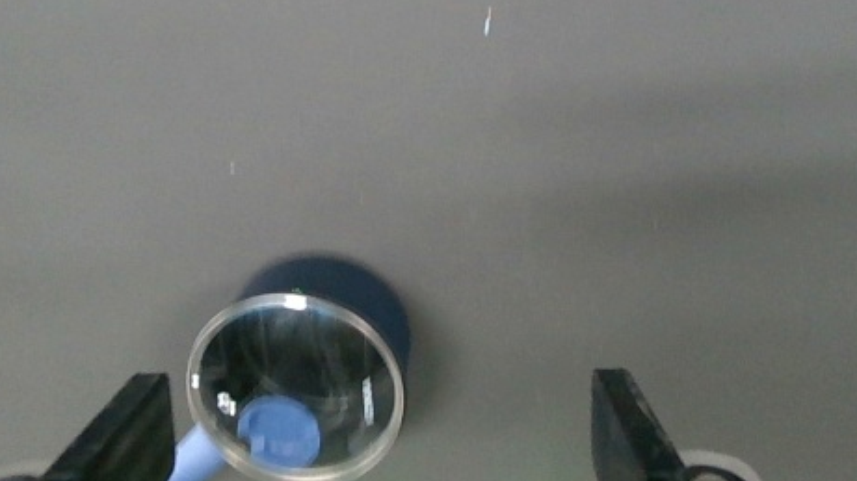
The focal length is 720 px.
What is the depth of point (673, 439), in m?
0.645
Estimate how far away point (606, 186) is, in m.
0.580
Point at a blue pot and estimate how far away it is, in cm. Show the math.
Position in the image: (298, 389)
Opposite edges: (187, 368), (401, 416)
Size in the image = √((401 − 187)² + (416 − 368)²) = 219 px
Physical size ≈ 16.9 cm
Distance from the camera = focal length × physical size ÷ size in the image = 720 × 16.9 ÷ 219 = 55.6 cm
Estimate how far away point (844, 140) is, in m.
0.553
